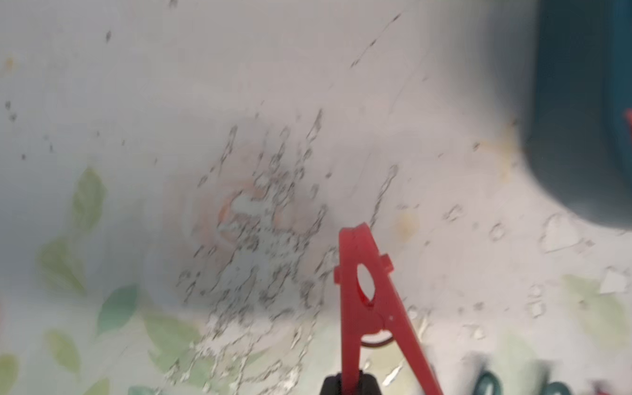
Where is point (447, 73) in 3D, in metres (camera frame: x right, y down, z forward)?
(0.068, -0.059, 0.156)

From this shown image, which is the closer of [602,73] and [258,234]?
[602,73]

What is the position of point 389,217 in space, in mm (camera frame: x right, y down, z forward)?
(38, 10, 157)

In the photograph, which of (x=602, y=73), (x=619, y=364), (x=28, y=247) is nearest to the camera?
(x=602, y=73)

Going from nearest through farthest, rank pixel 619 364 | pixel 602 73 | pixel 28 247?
pixel 602 73 < pixel 619 364 < pixel 28 247

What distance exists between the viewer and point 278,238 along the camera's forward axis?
162 millimetres

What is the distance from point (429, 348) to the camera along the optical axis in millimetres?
152

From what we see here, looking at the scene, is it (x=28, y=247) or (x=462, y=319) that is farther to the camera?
(x=28, y=247)

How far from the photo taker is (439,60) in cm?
15.7

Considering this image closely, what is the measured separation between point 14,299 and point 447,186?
0.726 feet

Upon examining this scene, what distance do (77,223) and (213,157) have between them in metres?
0.074

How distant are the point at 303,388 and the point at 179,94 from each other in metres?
0.150

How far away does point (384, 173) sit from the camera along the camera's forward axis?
0.518 ft

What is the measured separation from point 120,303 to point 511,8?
24.2cm

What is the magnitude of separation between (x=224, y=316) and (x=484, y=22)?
7.55 inches

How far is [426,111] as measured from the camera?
0.157 metres

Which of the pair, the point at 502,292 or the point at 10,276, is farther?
the point at 10,276

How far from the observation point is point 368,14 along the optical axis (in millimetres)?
161

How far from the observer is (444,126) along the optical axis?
0.510ft

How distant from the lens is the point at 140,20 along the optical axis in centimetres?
17.2

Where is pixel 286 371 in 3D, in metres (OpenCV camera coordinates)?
(-0.013, 0.080, 0.158)

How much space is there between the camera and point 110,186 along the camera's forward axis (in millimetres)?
171

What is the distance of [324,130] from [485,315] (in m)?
0.118
